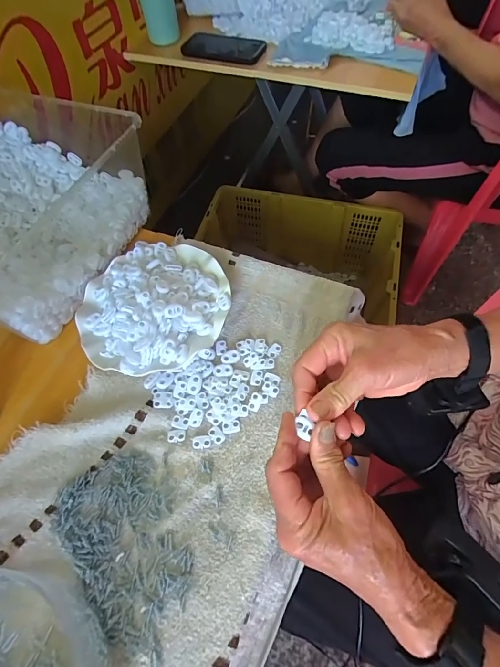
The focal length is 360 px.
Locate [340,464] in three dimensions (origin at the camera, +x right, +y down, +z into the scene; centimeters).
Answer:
(6.7, 9.6, 27.1)

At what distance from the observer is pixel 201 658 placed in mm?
297

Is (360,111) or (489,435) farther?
(360,111)

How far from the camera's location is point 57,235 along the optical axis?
1.705ft

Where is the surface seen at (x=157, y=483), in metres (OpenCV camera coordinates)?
(-0.090, 0.144, 0.358)

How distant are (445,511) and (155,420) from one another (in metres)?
0.393

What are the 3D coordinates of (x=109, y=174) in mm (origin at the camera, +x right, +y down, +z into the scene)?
(-209, -238, 517)

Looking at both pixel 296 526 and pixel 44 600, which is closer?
pixel 296 526

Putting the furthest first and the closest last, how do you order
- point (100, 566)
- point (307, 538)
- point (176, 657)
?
point (100, 566), point (176, 657), point (307, 538)

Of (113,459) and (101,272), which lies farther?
(101,272)

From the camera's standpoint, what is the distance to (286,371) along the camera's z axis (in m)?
0.407

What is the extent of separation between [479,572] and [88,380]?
0.396 m

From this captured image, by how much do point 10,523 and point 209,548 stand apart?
191mm

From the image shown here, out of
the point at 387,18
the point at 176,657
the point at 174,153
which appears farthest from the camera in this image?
the point at 174,153

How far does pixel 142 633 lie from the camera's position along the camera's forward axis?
30.6 centimetres

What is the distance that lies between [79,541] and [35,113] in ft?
2.022

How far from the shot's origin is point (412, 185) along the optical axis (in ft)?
2.477

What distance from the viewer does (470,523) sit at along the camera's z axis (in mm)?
356

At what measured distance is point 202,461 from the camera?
36.6cm

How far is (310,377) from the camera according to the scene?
30.4cm

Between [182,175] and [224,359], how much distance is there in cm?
96.2

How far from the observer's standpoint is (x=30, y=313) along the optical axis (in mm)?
388

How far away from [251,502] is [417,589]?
0.148m
